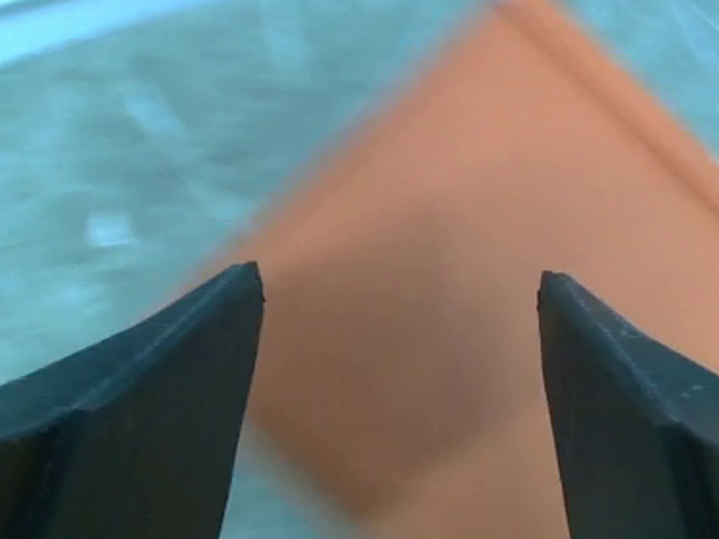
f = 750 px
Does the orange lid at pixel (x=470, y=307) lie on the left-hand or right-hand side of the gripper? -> Right!
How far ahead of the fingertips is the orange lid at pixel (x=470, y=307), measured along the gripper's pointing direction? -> The orange lid at pixel (x=470, y=307) is 27 mm ahead.
